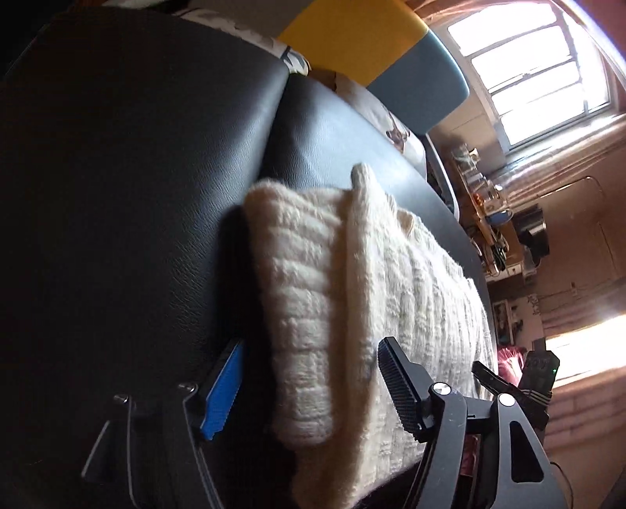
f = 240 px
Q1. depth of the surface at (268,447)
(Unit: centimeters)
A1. Roughly 11.7 cm.

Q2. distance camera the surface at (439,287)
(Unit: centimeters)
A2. 21.0 cm from the camera.

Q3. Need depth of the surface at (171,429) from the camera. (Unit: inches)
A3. About 2.1 in.

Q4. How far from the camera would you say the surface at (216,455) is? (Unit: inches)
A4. 3.8 in or so.

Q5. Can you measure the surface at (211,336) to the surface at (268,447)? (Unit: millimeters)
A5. They're about 77 mm apart.

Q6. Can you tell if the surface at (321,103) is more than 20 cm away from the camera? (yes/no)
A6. Yes.

